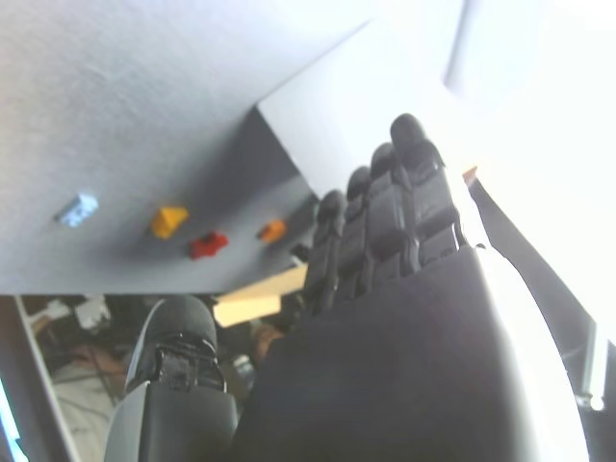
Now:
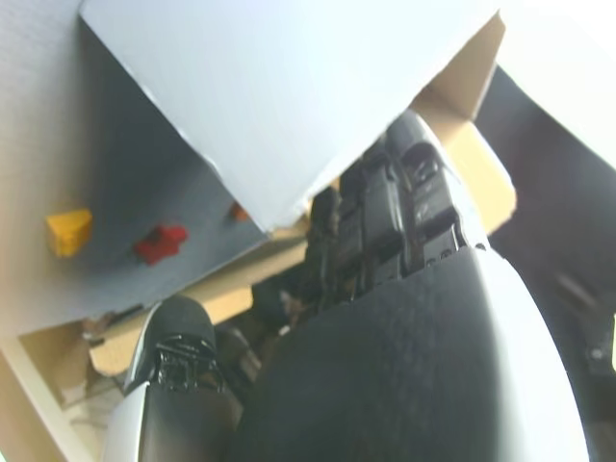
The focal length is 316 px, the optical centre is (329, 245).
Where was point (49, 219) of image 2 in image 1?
[163, 210]
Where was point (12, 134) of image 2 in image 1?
[183, 155]
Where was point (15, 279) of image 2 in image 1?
[113, 247]
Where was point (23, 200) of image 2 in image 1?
[159, 194]
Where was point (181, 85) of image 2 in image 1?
[314, 160]
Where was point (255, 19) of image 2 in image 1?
[360, 140]
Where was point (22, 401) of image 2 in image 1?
[29, 362]
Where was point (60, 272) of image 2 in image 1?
[138, 250]
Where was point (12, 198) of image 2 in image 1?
[155, 191]
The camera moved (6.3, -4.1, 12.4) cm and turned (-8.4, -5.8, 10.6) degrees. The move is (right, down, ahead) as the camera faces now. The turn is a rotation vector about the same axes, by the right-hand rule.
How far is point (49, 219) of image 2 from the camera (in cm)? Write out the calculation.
In image 1: (163, 210)
Lens distortion: small
Corrected for the turn = (163, 210) rotated by (8.4, 5.8, -10.6) degrees = (191, 193)
Disparity in x = 191 - 49 = 142 px
Pixels from centre = 191 - 329 = -138 px
Depth = (focal length · move right - pixels from centre · move ahead) / disparity = (316 · 6.3 - (-138) · 12.4) / 142 = (1990.8 - (-1711.2)) / 142 = 3702 / 142 = 26.1 cm
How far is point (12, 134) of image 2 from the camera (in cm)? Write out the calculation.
In image 1: (183, 155)
Lens distortion: too large to triangulate
Depth ≈ 18.7 cm
